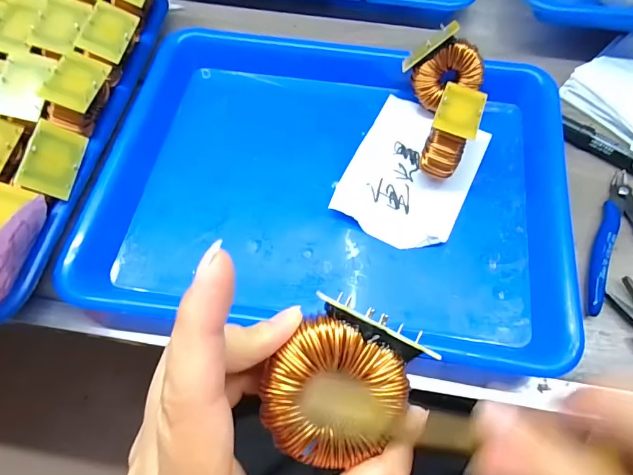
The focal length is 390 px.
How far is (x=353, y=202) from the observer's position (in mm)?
296

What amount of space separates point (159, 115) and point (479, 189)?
266 millimetres

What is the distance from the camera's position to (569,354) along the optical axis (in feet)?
0.713

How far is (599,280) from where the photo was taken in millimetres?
255

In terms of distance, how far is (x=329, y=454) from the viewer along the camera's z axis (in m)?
0.141

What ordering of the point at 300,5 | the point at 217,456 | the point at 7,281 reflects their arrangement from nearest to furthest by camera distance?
1. the point at 217,456
2. the point at 7,281
3. the point at 300,5

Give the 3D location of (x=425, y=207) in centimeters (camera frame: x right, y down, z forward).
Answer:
(8.5, -2.3, 29.8)

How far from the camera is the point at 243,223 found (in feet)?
0.994

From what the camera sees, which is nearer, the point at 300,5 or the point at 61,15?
the point at 61,15

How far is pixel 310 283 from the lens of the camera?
0.278 meters

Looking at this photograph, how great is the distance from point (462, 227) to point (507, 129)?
104mm

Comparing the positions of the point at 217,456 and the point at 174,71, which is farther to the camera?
the point at 174,71

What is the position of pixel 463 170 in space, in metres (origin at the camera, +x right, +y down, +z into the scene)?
(0.119, -0.054, 0.308)

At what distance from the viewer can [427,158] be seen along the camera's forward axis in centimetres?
28.0

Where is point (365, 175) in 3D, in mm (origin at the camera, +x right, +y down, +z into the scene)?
(40, -49, 309)

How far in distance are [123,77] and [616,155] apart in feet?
1.336

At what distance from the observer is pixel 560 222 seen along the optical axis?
25.9 centimetres

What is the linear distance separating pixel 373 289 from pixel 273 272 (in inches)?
2.84

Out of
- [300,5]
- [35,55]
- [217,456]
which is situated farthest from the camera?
[300,5]

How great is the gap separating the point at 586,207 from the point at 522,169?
0.188 ft

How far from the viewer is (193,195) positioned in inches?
12.34

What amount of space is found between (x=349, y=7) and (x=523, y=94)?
0.181 m

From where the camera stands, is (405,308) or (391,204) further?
(391,204)
